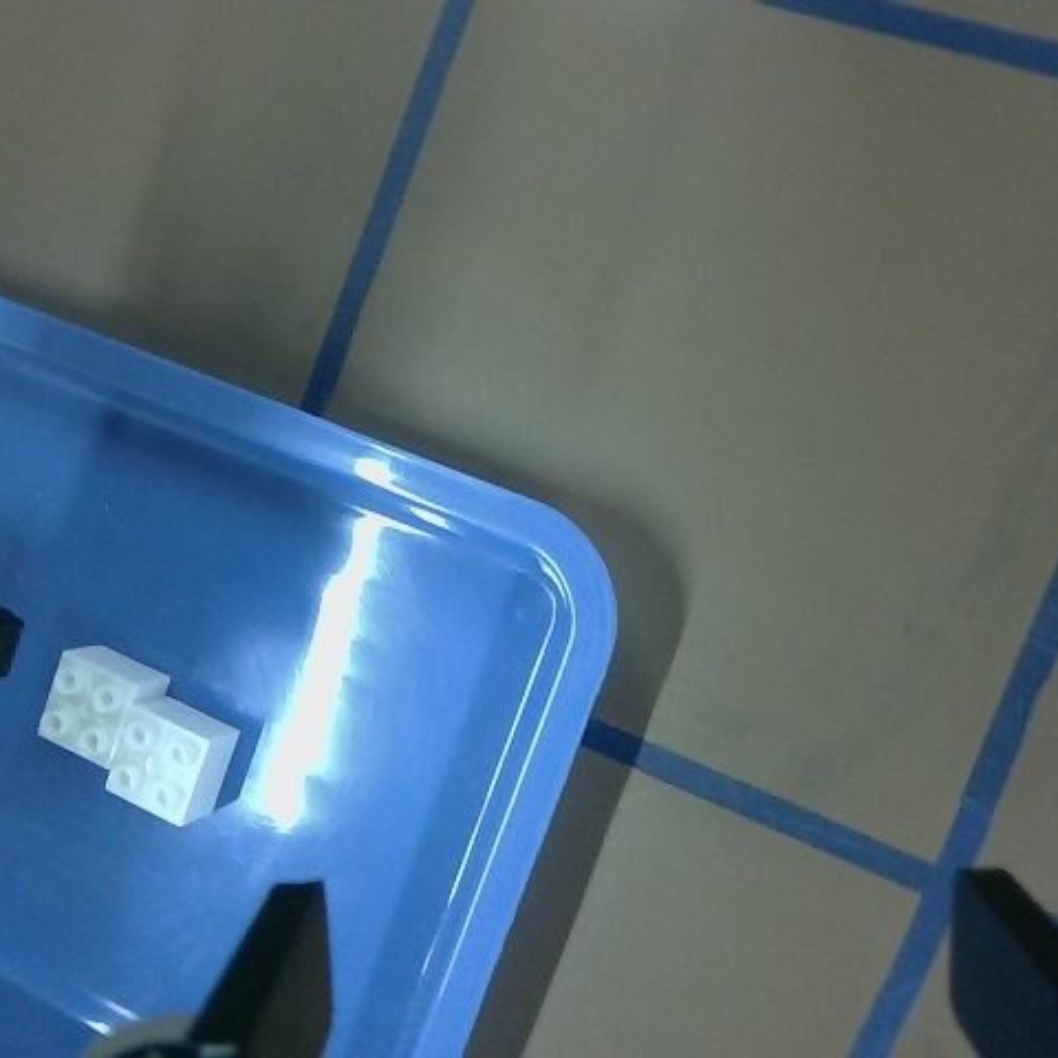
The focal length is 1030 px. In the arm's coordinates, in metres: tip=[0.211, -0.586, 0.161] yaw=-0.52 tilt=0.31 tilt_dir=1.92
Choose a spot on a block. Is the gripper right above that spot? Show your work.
Block: pixel (173, 748)
Spot straight below the gripper: (725, 755)
Gap right in the image ≈ -0.182 m
Gap up in the image ≈ 0.003 m
Image right, in the arm's axes = (cos(yaw), sin(yaw)) = (cos(-0.52), sin(-0.52)) = (0.868, -0.497)
Image up, in the arm's axes = (-sin(yaw), cos(yaw)) = (0.497, 0.868)
Move = gap right * image right + gap up * image up = -0.182 * (0.868, -0.497) + 0.003 * (0.497, 0.868) = (-0.156, 0.093) m
Target = tip + move = (0.211, -0.586) + (-0.156, 0.093) = (0.055, -0.493) m
Length of the move = sqrt((-0.156)^2 + 0.093^2) = 0.182 m
Lined up (within 0.02 m)? 0.182 >= 0.02, so no
